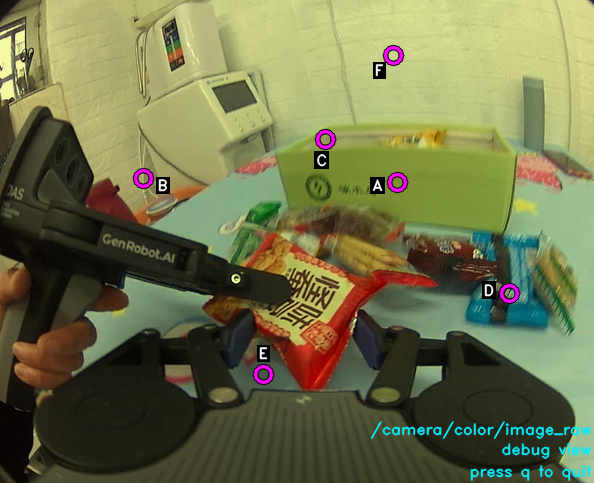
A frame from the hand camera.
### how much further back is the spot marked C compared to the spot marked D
About 27.0 cm.

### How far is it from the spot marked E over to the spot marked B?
About 110.6 cm.

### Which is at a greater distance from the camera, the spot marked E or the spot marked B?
The spot marked B.

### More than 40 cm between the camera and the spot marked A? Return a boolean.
False

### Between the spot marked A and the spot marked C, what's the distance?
About 20.1 cm.

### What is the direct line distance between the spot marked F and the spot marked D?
About 72.1 cm.

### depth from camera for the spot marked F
About 60.4 cm.

